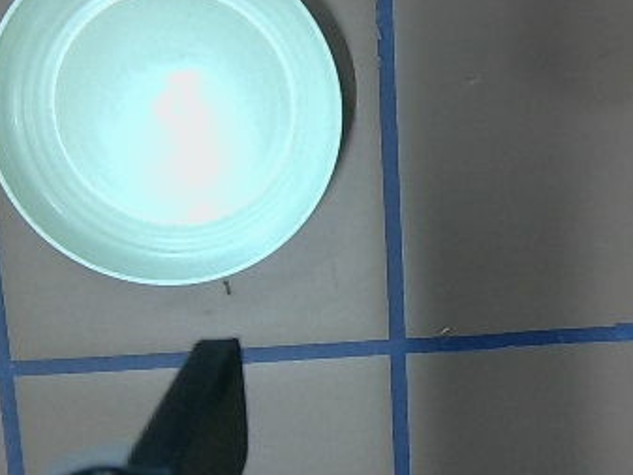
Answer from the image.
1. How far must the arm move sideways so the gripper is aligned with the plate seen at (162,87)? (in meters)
0.180 m left or so.
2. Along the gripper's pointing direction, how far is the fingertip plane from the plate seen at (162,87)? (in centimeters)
Approximately 34.6 cm.
